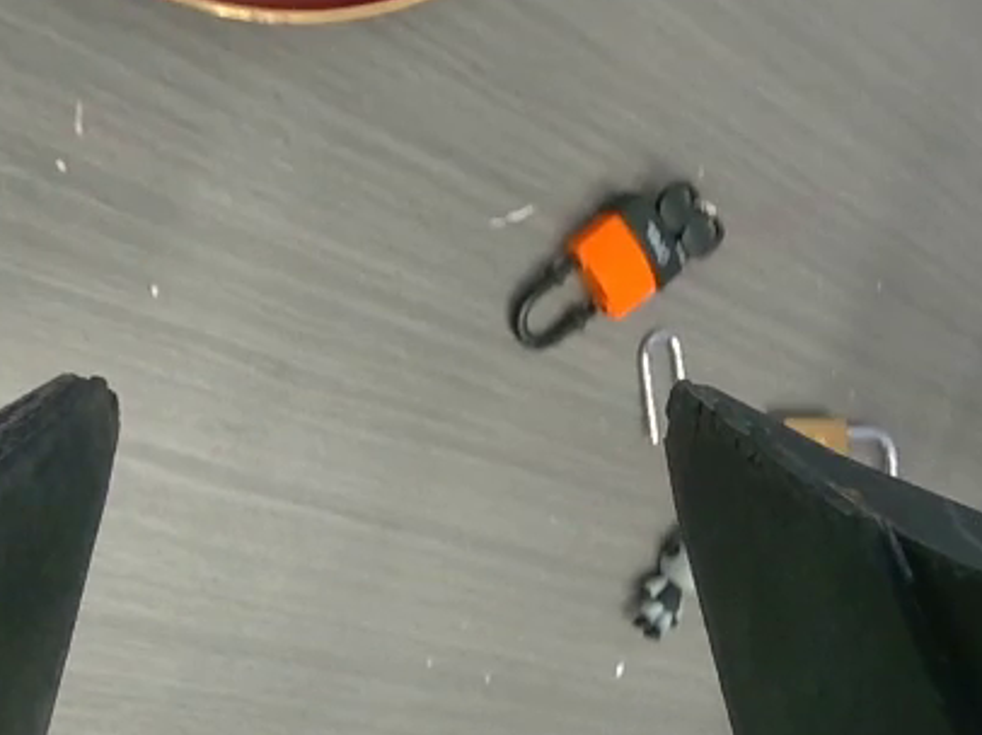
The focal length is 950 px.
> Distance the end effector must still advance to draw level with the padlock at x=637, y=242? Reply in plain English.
The remaining forward travel before the fingers are even with the padlock at x=637, y=242 is 20.4 centimeters.
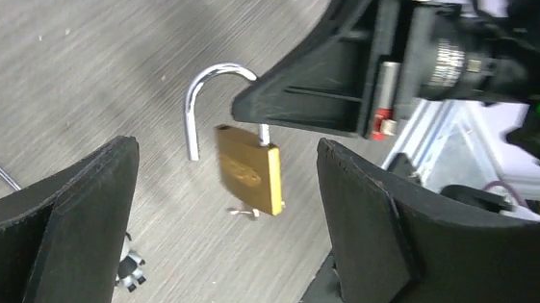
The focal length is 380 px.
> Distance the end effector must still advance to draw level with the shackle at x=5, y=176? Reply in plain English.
The remaining forward travel before the fingers are even with the shackle at x=5, y=176 is 5.4 centimeters.
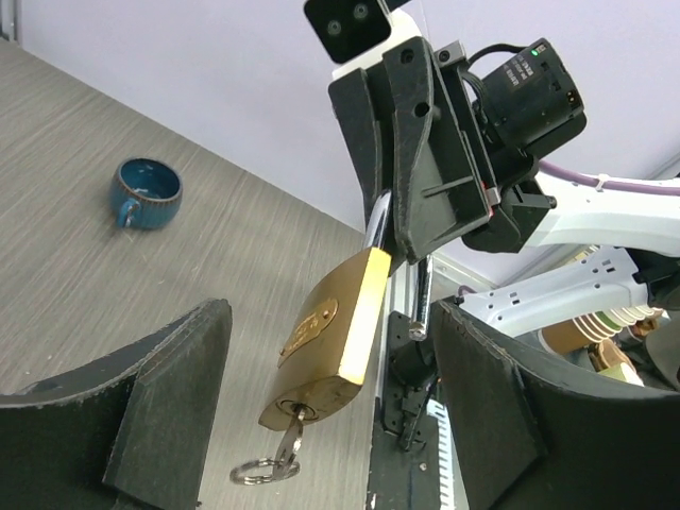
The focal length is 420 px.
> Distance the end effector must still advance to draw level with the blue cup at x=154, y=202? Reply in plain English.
The remaining forward travel before the fingers are even with the blue cup at x=154, y=202 is 29.7 centimeters.
